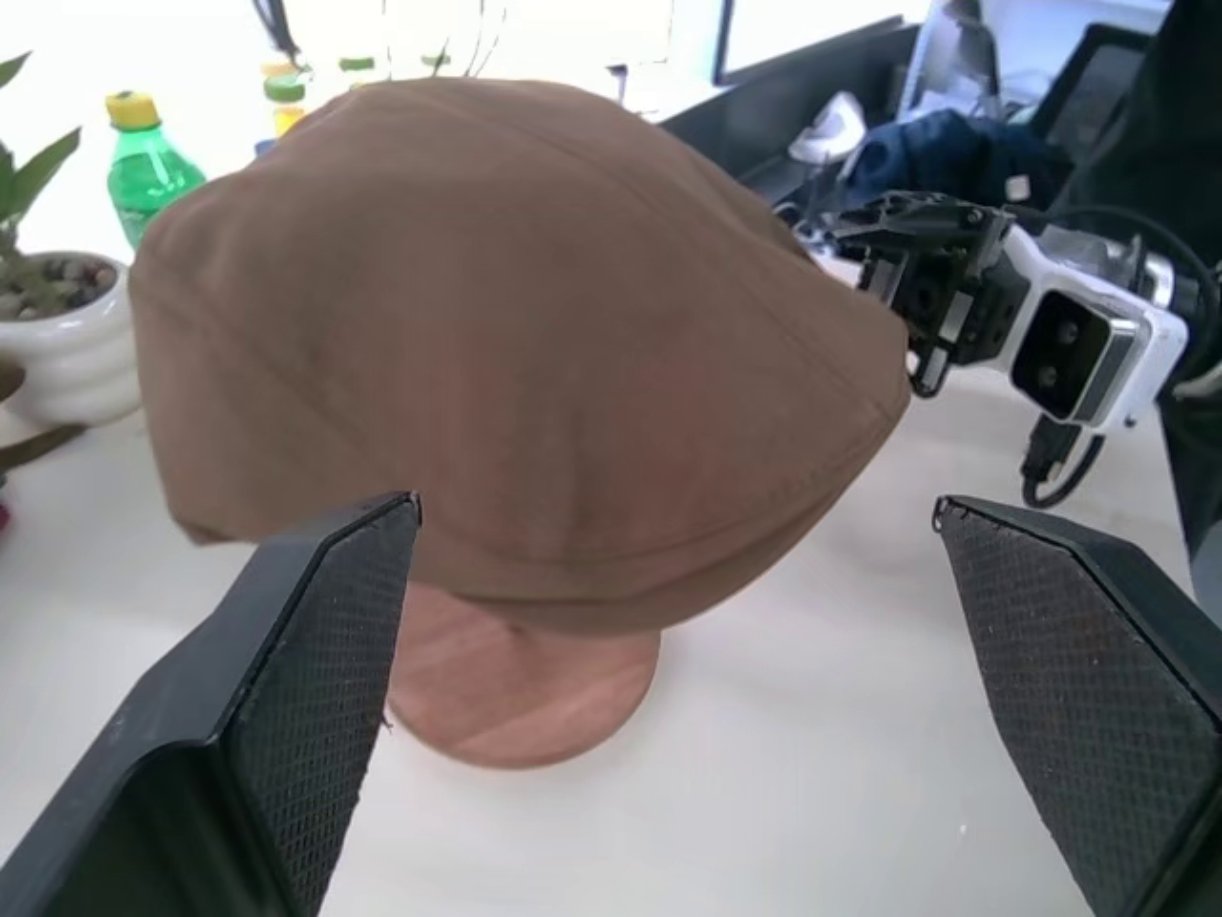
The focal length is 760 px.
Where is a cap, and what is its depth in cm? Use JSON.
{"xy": [516, 325], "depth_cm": 19.1}
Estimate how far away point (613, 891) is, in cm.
29.5
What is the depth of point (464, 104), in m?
0.222
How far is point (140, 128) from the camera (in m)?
0.462
